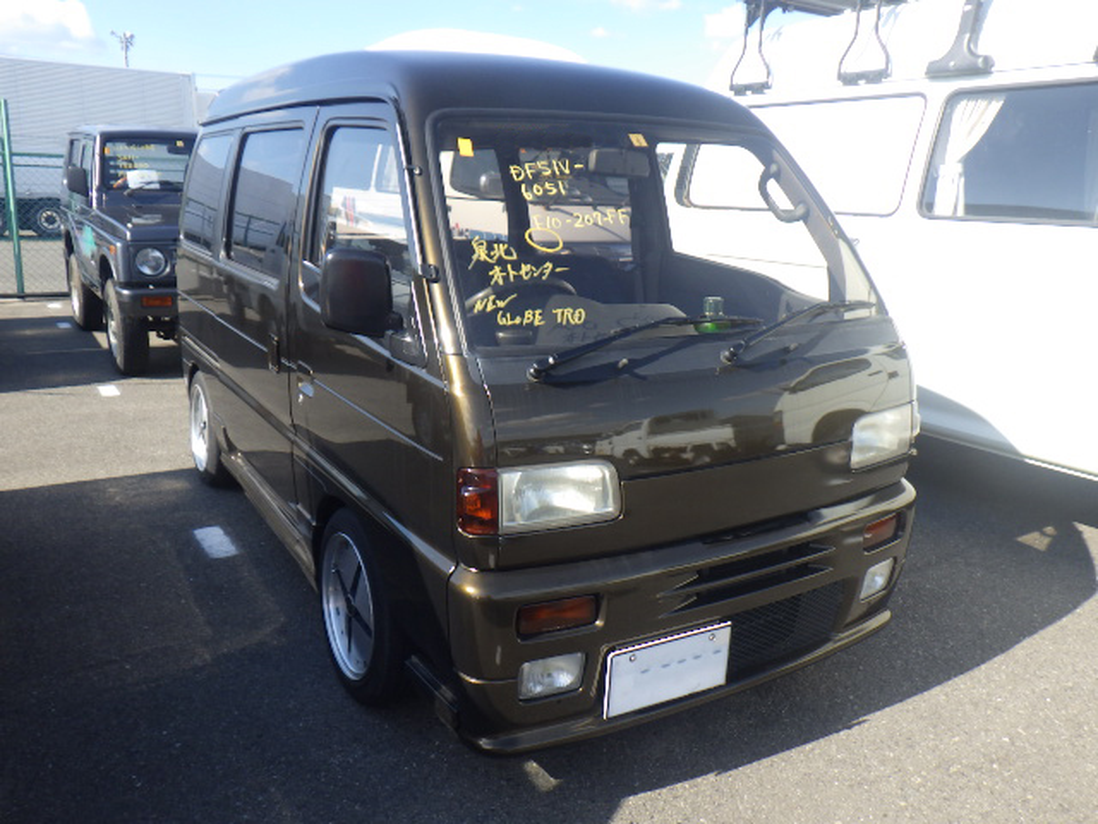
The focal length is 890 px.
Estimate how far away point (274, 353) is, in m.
2.514
